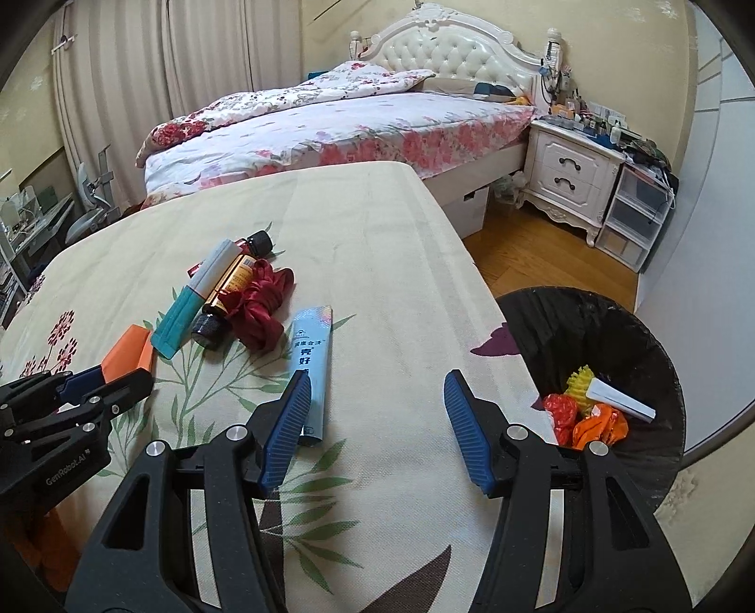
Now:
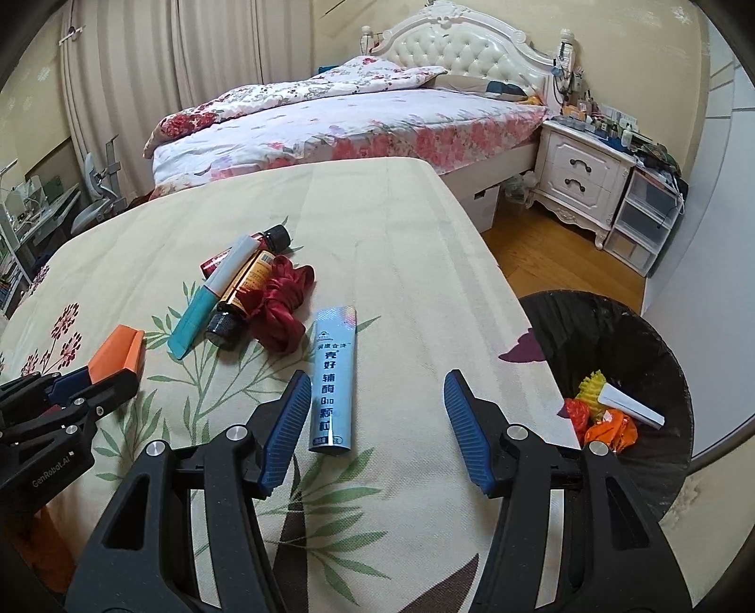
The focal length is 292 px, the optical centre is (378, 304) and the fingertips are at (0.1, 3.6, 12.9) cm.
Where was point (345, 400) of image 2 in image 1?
[318, 393]
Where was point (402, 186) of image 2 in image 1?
[383, 190]
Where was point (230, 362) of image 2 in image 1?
[214, 361]
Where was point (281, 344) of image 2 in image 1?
[259, 342]
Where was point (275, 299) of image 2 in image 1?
[255, 300]
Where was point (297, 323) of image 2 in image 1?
[275, 323]
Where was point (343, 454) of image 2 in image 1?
[316, 445]
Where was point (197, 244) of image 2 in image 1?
[187, 251]
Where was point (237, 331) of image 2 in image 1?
[220, 332]
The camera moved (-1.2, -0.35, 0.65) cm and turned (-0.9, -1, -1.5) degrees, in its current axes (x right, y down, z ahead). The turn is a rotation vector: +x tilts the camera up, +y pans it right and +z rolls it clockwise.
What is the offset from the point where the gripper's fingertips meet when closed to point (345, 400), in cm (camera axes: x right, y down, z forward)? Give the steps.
Match in image 1: (318, 393)
Lens distortion: small
Corrected for the turn = (318, 393) rotated by (0.9, 1, 1.5) degrees = (321, 386)
Disparity in x = 321 - 345 = -24 px
Pixels from centre = 321 - 378 = -57 px
Depth = (focal length * move right - pixels from centre * move ahead) / disparity = (292 * (-1.2) - (-57) * 0.65) / (-24) = (-350.4 - (-37.05)) / (-24) = -313.35 / (-24) = 13.1 cm
Right of the camera ≈ -1.5 cm
Down from the camera ≈ 4.5 cm
From the fingertips = (right, down, depth) - fingertips = (-1.5, 4.5, 13.1) - (0.1, 3.6, 12.9) = (-1.6, 0.9, 0.2) cm
Is that point where the fingertips would close? yes
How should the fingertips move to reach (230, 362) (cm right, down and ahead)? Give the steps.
Match in image 1: (214, 361)
Lens distortion: too large to triangulate
Depth by eye ≈ 14.9 cm
Right of the camera ≈ -8.5 cm
Down from the camera ≈ 3.3 cm
From the fingertips = (right, down, depth) - fingertips = (-8.5, 3.3, 14.9) - (0.1, 3.6, 12.9) = (-8.6, -0.3, 2.0) cm
Is that point where the fingertips would close? no
